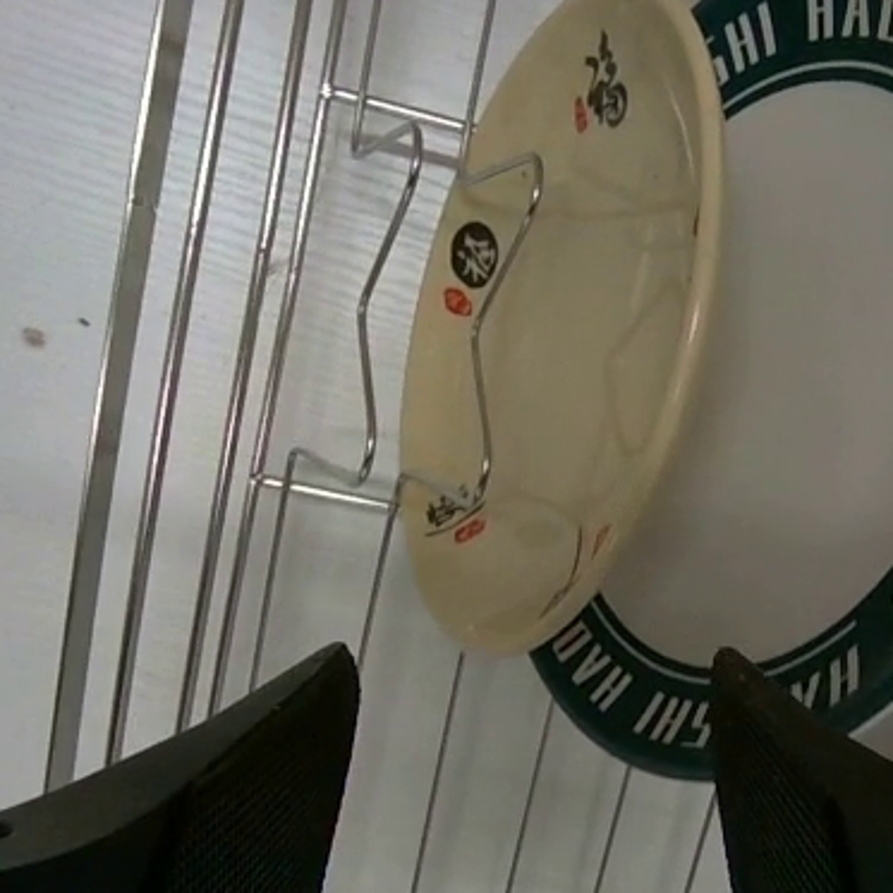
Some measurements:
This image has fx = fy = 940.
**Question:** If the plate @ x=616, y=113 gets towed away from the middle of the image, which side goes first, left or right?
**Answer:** right

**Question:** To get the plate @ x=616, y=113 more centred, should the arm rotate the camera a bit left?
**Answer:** no

